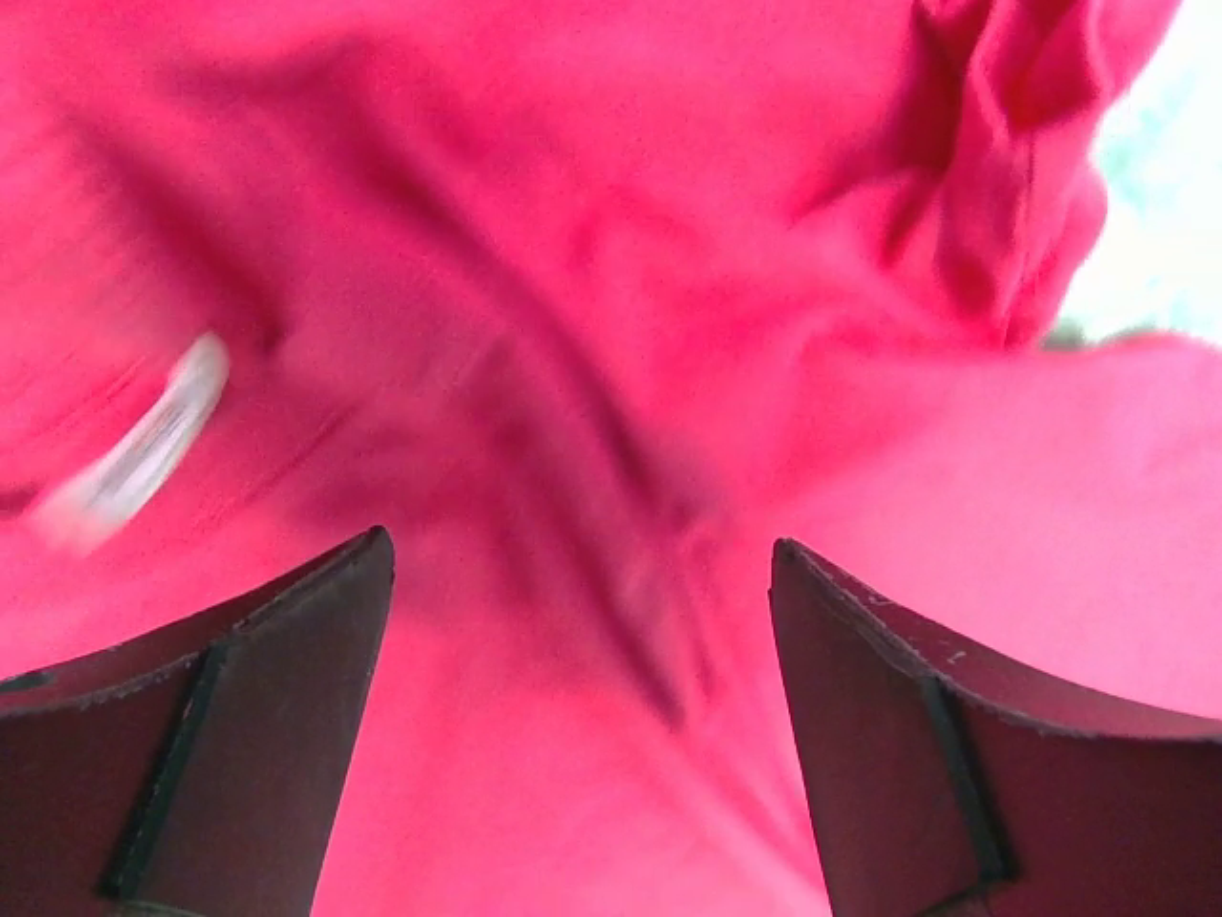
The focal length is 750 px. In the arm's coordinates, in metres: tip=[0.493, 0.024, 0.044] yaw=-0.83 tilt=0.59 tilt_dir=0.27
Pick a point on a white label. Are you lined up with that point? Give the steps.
White label: pixel (96, 501)
Where the gripper would land: (558, 514)
Gap right in the picture ≈ -0.089 m
Gap up in the picture ≈ 0.011 m
Picture right, in the arm's axes = (cos(yaw), sin(yaw)) = (cos(-0.83), sin(-0.83)) = (0.675, -0.738)
Picture up, in the arm's axes = (-sin(yaw), cos(yaw)) = (0.738, 0.675)
Move = gap right · picture right + gap up · picture up = -0.089 · (0.675, -0.738) + 0.011 · (0.738, 0.675) = (-0.052, 0.073) m
New position = tip + move = (0.493, 0.024) + (-0.052, 0.073) = (0.441, 0.097) m
Distance to move = √((-0.052)² + 0.073²) = 0.090 m
Lined up (within 0.02 m)? 0.090 ≥ 0.02, so no
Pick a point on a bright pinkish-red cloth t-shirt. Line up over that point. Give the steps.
Bright pinkish-red cloth t-shirt: pixel (596, 297)
Where the gripper would land: (558, 514)
Gap right in the picture ≈ 0.008 m
Gap up in the picture ≈ 0.048 m
Picture right, in the arm's axes = (cos(yaw), sin(yaw)) = (cos(-0.83), sin(-0.83)) = (0.675, -0.738)
Picture up, in the arm's axes = (-sin(yaw), cos(yaw)) = (0.738, 0.675)
Move = gap right · picture right + gap up · picture up = 0.008 · (0.675, -0.738) + 0.048 · (0.738, 0.675) = (0.041, 0.026) m
New position = tip + move = (0.493, 0.024) + (0.041, 0.026) = (0.534, 0.050) m
Distance to move = √(0.041² + 0.026²) = 0.049 m
Lined up to begin with (within 0.02 m)? 0.049 ≥ 0.02, so no
